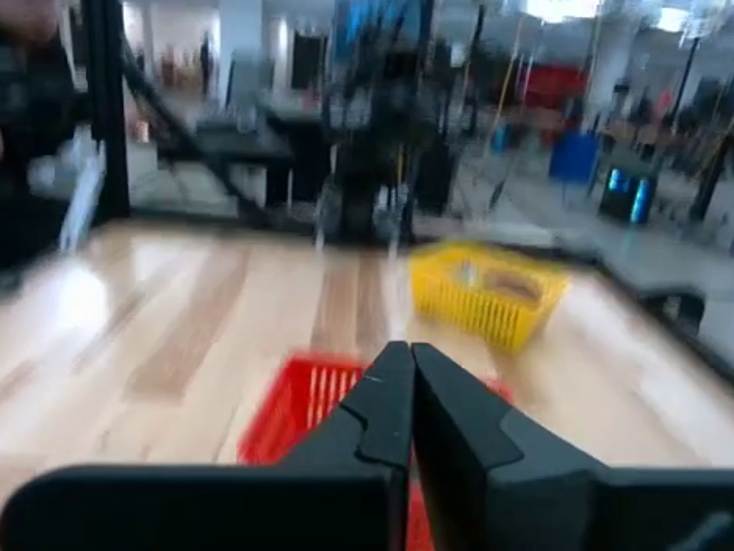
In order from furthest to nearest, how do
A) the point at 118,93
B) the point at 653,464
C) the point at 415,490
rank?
the point at 118,93
the point at 653,464
the point at 415,490

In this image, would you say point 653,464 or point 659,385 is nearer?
point 653,464

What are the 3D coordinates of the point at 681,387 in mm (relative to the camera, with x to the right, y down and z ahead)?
(299, 106, 482)

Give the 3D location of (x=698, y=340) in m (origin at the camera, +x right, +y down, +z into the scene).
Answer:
(0.357, 0.070, 0.545)

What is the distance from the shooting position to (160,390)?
0.386 metres

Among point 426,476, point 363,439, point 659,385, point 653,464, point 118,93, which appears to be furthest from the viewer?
point 118,93

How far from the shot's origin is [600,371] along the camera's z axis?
0.493 meters

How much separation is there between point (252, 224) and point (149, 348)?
347 mm

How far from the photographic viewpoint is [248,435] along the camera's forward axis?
0.269m

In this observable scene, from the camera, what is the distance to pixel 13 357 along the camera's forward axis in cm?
40.2

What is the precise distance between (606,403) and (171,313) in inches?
16.25

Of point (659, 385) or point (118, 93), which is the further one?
point (118, 93)

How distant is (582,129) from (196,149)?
4285 mm

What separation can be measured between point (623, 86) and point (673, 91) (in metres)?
0.388

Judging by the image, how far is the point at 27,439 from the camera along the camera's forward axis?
32.4 centimetres

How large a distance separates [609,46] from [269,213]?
430.6 centimetres

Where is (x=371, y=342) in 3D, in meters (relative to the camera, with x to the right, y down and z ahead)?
(0.005, 0.065, 0.494)

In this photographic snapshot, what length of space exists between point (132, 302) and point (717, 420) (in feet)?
1.816

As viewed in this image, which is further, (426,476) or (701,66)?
(701,66)

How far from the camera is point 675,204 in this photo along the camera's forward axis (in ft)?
14.840

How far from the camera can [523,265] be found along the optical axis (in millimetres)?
592

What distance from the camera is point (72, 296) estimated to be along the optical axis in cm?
50.8

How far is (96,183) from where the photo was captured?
26.98 inches
